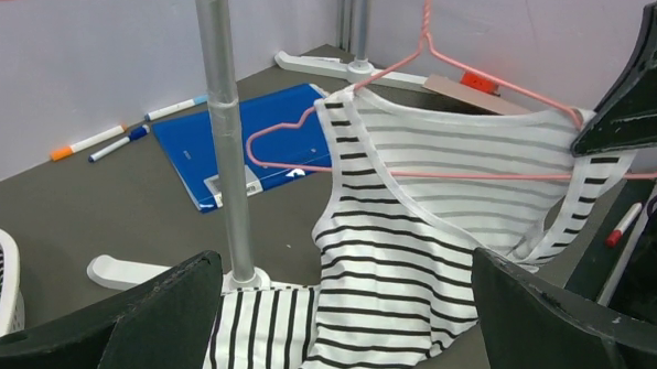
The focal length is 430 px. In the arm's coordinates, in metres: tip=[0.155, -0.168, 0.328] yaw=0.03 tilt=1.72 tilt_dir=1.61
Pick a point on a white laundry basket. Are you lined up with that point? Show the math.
White laundry basket: at (9, 322)
Spot straight below the gripper: below the image
Offset right in the image ≈ -0.290 m
Offset up in the image ≈ 0.109 m
Image right, in the arm's axes = (cos(yaw), sin(yaw)) = (cos(0.03), sin(0.03)) = (1.000, 0.030)
Image up, in the arm's axes = (-sin(yaw), cos(yaw)) = (-0.030, 1.000)
Move = offset right * image right + offset up * image up = -0.290 * (1.000, 0.030) + 0.109 * (-0.030, 1.000) = (-0.293, 0.100) m
Target = tip + move = (0.155, -0.168) + (-0.293, 0.100) = (-0.138, -0.068) m
Length of the move = sqrt((-0.293)^2 + 0.100^2) = 0.310 m
Lined up (within 0.02 m)? 0.310 >= 0.02, so no
